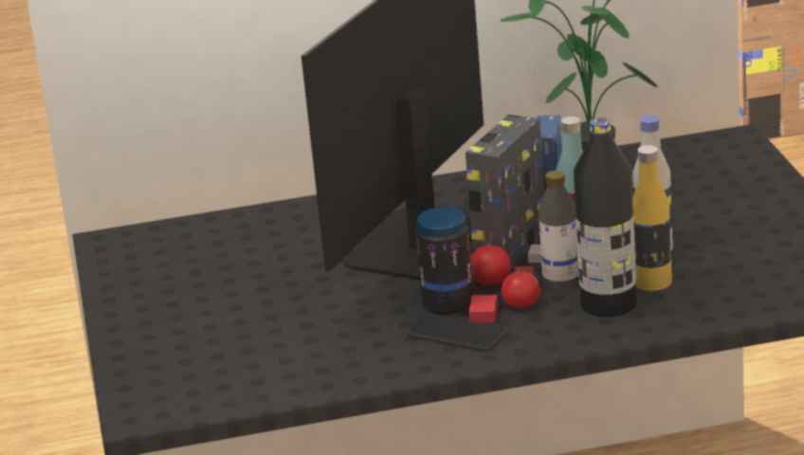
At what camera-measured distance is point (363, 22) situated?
3.333m

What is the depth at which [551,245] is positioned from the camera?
339.7 cm

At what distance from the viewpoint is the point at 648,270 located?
3386 millimetres

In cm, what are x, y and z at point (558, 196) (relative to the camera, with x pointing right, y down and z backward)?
(24.6, -4.8, -337.0)

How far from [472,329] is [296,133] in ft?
2.393

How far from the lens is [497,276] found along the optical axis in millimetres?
3429

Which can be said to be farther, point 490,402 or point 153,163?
point 490,402

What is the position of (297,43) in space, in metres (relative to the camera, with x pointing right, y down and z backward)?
(-0.186, -0.327, -3.825)

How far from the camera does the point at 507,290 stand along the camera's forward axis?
3.360 m

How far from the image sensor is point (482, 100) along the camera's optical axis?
12.387ft

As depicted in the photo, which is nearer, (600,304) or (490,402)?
(600,304)

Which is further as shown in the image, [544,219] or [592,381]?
[592,381]

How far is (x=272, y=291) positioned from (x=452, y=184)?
46.9cm

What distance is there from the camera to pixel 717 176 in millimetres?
3754

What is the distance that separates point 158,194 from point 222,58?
283 mm

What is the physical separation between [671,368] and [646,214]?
986 millimetres

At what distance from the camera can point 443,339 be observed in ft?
10.822
